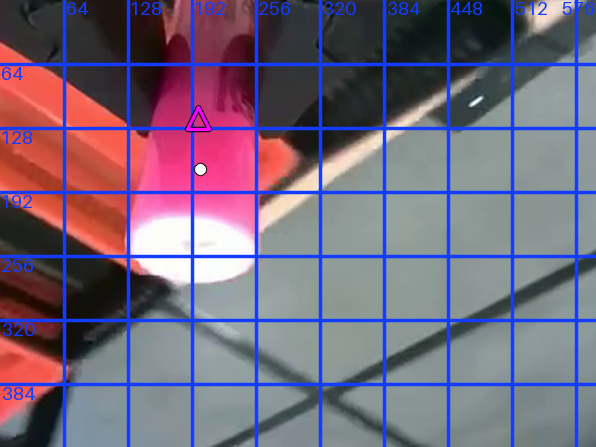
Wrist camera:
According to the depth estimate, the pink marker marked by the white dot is 0.075 m from the camera.
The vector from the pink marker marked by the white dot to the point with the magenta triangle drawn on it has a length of 0.009 m.
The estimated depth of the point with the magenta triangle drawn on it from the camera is 0.080 m.
